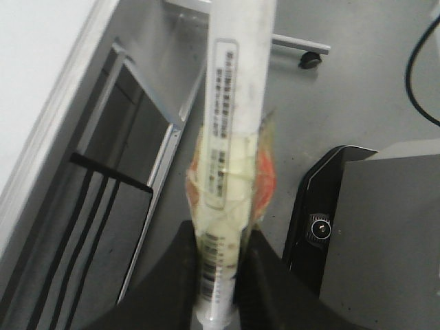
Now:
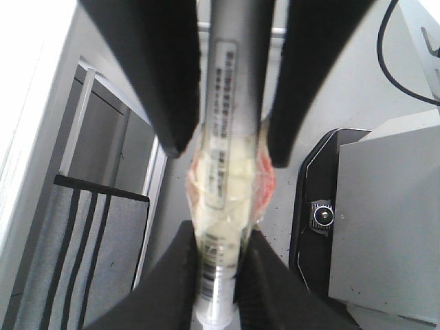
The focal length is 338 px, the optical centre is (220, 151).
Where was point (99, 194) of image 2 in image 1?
[109, 179]
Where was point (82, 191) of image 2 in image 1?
[94, 173]
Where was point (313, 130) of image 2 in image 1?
[319, 144]
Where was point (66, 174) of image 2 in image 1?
[82, 153]
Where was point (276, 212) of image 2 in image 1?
[273, 220]
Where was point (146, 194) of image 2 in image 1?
[151, 186]
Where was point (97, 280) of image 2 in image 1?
[95, 265]
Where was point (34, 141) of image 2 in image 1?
[62, 116]
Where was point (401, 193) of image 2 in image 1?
[404, 216]
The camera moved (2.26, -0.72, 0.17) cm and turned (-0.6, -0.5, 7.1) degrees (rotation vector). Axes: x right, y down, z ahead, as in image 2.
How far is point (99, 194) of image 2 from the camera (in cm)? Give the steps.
Match in image 1: (109, 179)
Lens distortion: small
Corrected for the turn = (109, 179) rotated by (0.6, 0.5, -7.1) degrees = (116, 189)
Shift in x = 116 - 99 = 17 px
Pixels from centre = 116 - 220 = -104 px
Depth = (focal length × move right - pixels from centre × move ahead) / shift = (338 × 2.26 - (-104) × 0.17) / 17 = (763.88 - (-17.68)) / 17 = 781.56 / 17 = 46.0 cm
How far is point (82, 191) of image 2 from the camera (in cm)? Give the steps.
Match in image 1: (94, 173)
Lens distortion: small
Corrected for the turn = (94, 173) rotated by (0.6, 0.5, -7.1) degrees = (101, 185)
Shift in x = 101 - 82 = 19 px
Pixels from centre = 101 - 220 = -119 px
Depth = (focal length × move right - pixels from centre × move ahead) / shift = (338 × 2.26 - (-119) × 0.17) / 19 = (763.88 - (-20.23)) / 19 = 784.11 / 19 = 41.3 cm
